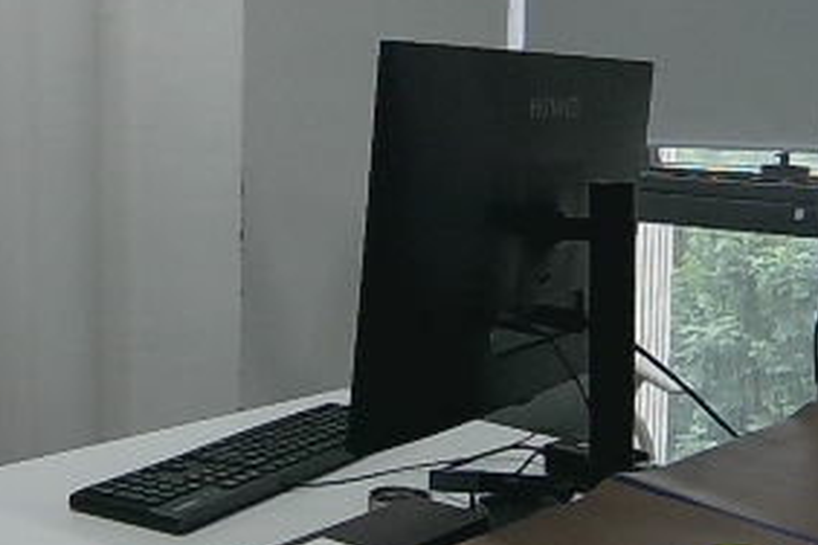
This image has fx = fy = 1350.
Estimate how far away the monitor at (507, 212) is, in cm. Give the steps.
True size ≈ 32.0 cm
Opposite edges: (491, 416), (520, 49)
Apparent size = √((520 − 491)² + (416 − 49)²) = 368 px
Depth = focal length × true size ÷ apparent size = 1350 × 32.0 ÷ 368 = 117.4 cm
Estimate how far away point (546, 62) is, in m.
1.192
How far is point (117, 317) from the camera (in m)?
2.573
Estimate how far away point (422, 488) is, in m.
1.359
